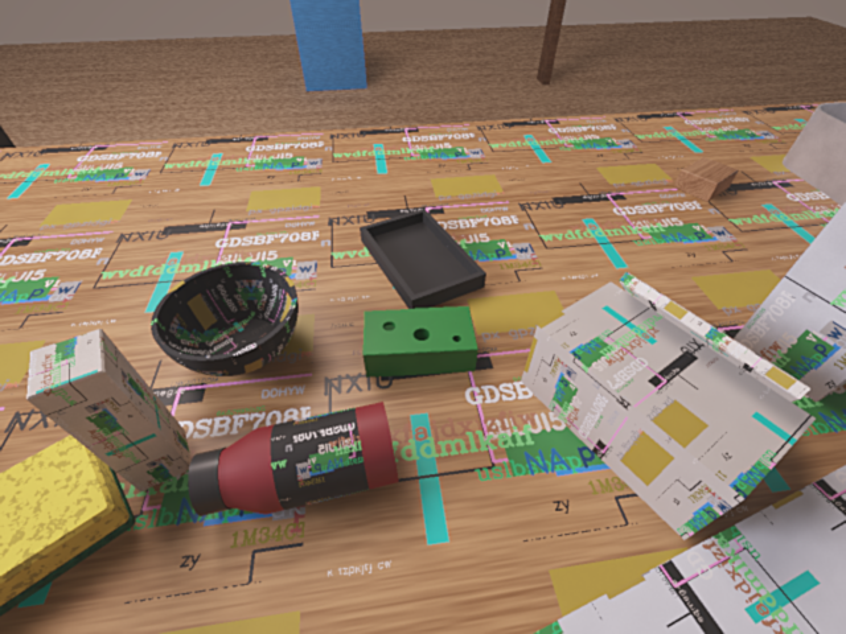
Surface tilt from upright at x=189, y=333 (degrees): 33
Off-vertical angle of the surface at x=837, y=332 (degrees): 0
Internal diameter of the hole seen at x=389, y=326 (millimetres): 9
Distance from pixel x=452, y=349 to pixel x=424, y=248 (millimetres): 130
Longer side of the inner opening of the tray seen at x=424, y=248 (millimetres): 95
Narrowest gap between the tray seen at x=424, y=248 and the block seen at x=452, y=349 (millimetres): 17
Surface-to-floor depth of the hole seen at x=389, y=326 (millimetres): 4
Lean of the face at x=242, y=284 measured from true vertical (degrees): 20
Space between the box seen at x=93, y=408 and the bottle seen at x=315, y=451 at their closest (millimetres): 15
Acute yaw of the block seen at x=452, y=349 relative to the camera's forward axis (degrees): 86
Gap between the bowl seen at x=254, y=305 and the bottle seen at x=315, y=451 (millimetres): 44
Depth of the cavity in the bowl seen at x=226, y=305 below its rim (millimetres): 38
